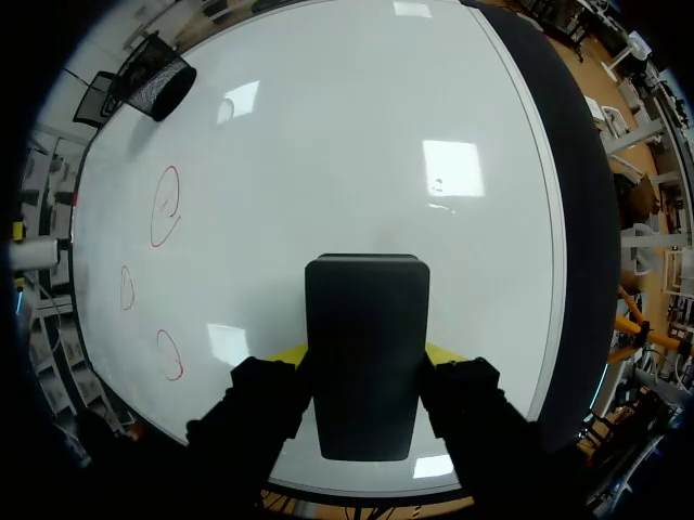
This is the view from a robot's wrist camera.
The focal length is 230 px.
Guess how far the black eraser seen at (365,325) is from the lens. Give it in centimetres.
About 8 centimetres.

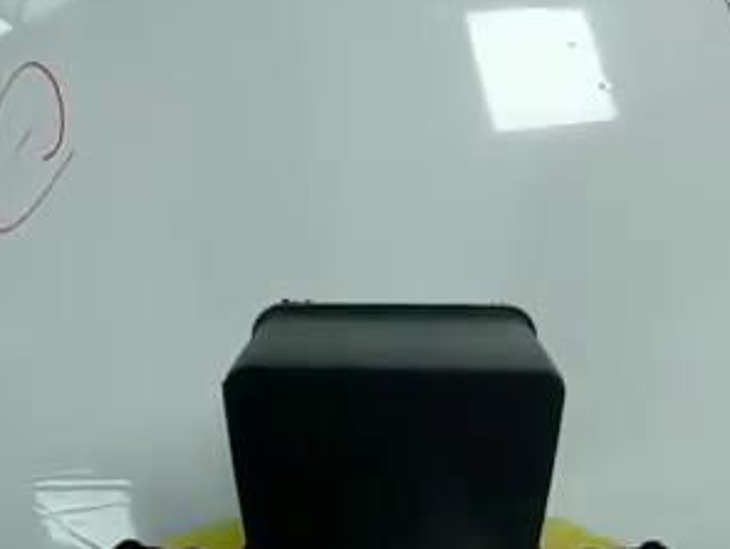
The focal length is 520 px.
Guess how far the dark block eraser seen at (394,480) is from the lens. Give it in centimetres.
About 7 centimetres.

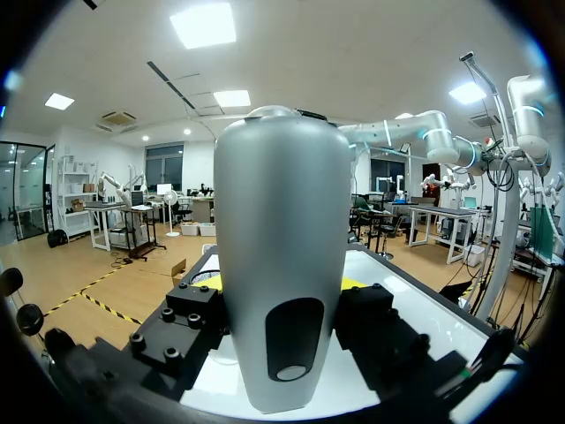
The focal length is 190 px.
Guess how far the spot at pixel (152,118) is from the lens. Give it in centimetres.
About 306 centimetres.

